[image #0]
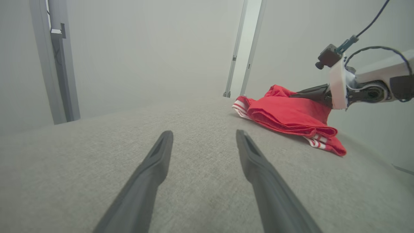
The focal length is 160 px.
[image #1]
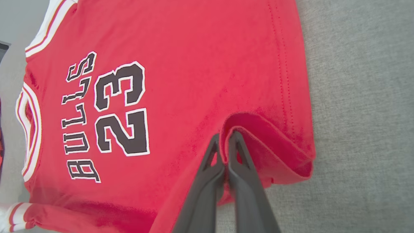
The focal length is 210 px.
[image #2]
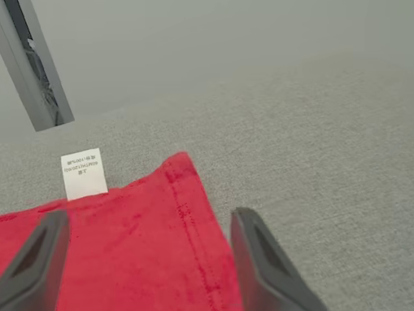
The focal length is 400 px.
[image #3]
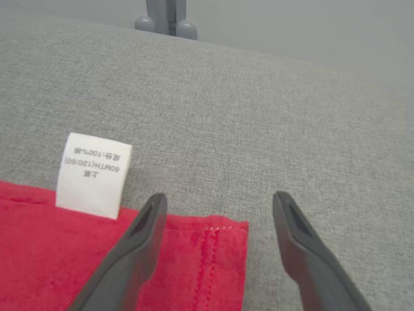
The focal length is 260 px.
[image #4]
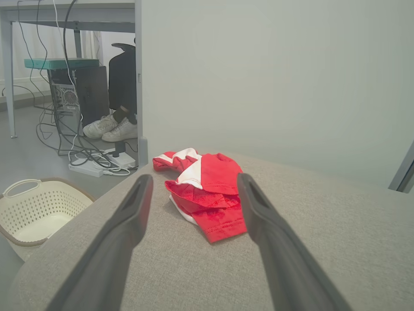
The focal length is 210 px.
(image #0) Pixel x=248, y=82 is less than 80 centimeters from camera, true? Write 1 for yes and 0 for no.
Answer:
0
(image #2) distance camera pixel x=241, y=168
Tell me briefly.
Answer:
Along the camera's viewing axis, pixel x=241, y=168 is 25.5 centimeters out.
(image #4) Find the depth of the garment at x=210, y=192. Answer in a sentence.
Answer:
The distance from the camera to the garment at x=210, y=192 comes out to 30.8 centimeters.
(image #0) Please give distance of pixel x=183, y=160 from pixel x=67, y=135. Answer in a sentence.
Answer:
The direct distance between pixel x=183, y=160 and pixel x=67, y=135 works out to 13.6 centimeters.
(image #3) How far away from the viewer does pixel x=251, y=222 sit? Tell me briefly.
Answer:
The z-distance from the camera to pixel x=251, y=222 is 12.0 centimeters.
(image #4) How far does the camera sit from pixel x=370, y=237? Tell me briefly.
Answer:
The camera sees pixel x=370, y=237 at a depth of 29.1 centimeters.
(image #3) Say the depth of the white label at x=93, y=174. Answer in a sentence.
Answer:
The z-distance from the camera to the white label at x=93, y=174 is 10.4 centimeters.
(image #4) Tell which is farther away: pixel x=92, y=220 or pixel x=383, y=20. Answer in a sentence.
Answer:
Of pixel x=92, y=220 and pixel x=383, y=20, the one with the larger depth is pixel x=383, y=20.
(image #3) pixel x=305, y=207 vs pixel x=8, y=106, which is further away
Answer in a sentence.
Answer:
Out of pixel x=305, y=207 and pixel x=8, y=106, the one further from the camera is pixel x=8, y=106.
